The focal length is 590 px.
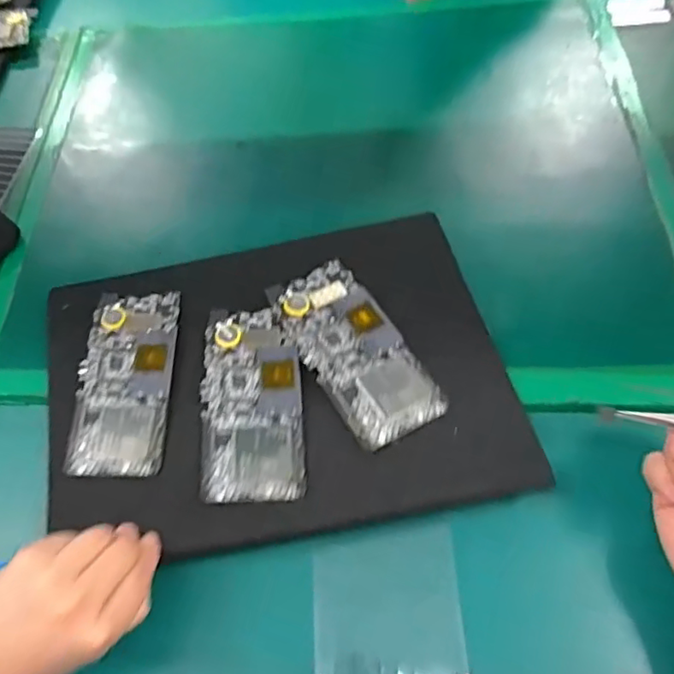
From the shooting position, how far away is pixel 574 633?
0.410 meters

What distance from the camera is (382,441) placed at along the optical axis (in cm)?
41.5

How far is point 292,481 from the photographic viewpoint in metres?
0.399

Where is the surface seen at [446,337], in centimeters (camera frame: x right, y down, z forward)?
(7.8, 0.2, 46.1)

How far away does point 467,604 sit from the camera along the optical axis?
1.445 ft

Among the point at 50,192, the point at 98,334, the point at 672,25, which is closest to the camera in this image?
the point at 98,334

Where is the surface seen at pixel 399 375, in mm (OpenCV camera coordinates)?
(41, 30, 442)

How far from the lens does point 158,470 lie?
15.95 inches

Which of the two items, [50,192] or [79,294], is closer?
[79,294]

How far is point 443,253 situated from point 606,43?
30.4 cm

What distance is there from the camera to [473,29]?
0.715 meters

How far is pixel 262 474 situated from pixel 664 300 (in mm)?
342

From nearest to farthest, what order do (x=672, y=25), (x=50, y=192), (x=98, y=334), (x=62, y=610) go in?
(x=62, y=610) → (x=98, y=334) → (x=50, y=192) → (x=672, y=25)

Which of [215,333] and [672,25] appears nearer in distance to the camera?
[215,333]

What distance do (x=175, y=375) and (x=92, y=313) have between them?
9.6cm

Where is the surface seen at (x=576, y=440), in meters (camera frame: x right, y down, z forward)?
(0.160, 0.073, 0.434)

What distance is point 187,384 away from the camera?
17.09 inches

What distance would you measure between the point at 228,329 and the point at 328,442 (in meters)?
0.120

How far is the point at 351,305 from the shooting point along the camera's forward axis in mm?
470

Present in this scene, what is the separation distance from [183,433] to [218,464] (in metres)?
0.038

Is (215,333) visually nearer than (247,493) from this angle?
No

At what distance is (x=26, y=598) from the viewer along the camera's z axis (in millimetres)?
290

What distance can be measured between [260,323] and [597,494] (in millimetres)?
266
